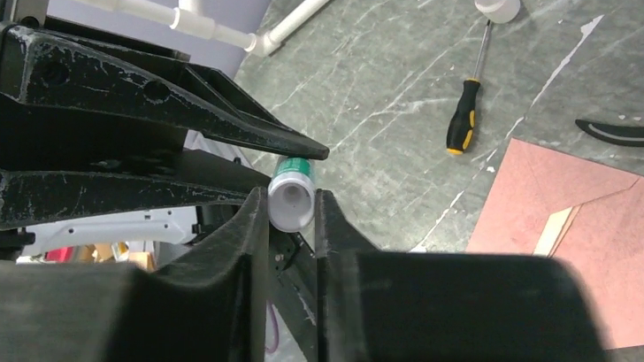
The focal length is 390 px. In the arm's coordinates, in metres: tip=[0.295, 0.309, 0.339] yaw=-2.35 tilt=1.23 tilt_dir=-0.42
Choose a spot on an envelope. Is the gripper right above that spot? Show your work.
Envelope: at (576, 230)
Where the gripper would land: (543, 216)
Offset right in the image: about 0.025 m
Offset up in the image: about -0.014 m
Image right, in the arm's axes = (cos(yaw), sin(yaw)) = (cos(-2.35), sin(-2.35)) = (-0.703, -0.711)
Image up, in the arm's axes = (-sin(yaw), cos(yaw)) = (0.711, -0.703)
Move = offset right * image right + offset up * image up = 0.025 * (-0.703, -0.711) + (-0.014) * (0.711, -0.703) = (-0.028, -0.008) m
New position = tip + move = (0.295, 0.309) + (-0.028, -0.008) = (0.267, 0.301) m
Distance to move = sqrt((-0.028)^2 + (-0.008)^2) = 0.029 m
Lined up (within 0.02 m)? 0.029 >= 0.02, so no
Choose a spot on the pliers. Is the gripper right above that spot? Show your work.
Pliers: at (639, 133)
Where the gripper would land: (543, 216)
Offset right in the image: about 0.082 m
Offset up in the image: about 0.067 m
Image right, in the arm's axes = (cos(yaw), sin(yaw)) = (cos(-2.35), sin(-2.35)) = (-0.703, -0.711)
Image up, in the arm's axes = (-sin(yaw), cos(yaw)) = (0.711, -0.703)
Move = offset right * image right + offset up * image up = 0.082 * (-0.703, -0.711) + 0.067 * (0.711, -0.703) = (-0.010, -0.105) m
New position = tip + move = (0.295, 0.309) + (-0.010, -0.105) = (0.285, 0.204) m
Distance to move = sqrt((-0.010)^2 + (-0.105)^2) = 0.105 m
Lined up (within 0.02 m)? 0.105 >= 0.02, so no
